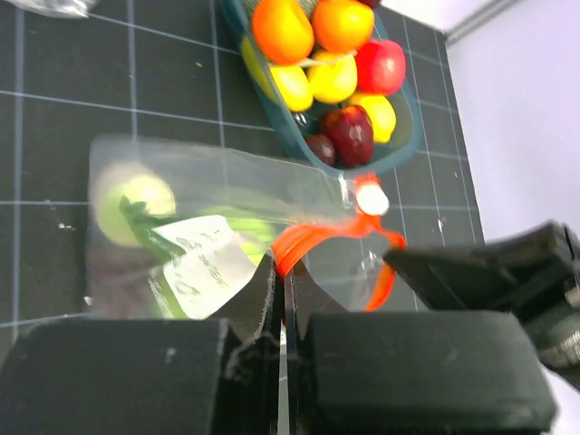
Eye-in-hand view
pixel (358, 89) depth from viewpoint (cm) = 52.3
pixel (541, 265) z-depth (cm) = 22.2
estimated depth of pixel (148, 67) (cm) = 41.5
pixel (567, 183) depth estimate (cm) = 65.3
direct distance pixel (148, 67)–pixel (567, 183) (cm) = 73.1
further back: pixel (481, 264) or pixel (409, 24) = pixel (409, 24)
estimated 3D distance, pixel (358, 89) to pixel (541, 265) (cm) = 37.8
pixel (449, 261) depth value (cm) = 26.4
